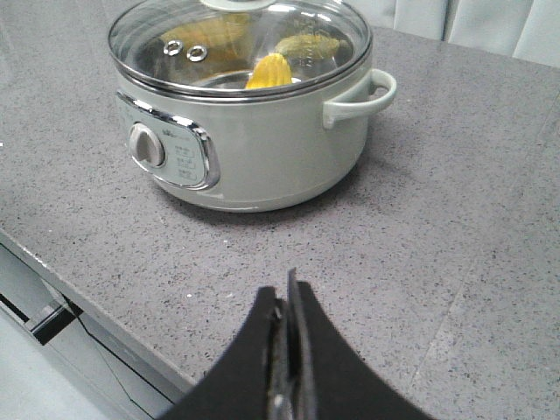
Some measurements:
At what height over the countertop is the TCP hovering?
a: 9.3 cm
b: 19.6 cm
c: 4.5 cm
b
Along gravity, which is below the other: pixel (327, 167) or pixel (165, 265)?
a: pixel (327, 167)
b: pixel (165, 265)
b
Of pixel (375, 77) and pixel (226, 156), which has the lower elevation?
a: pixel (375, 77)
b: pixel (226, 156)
b
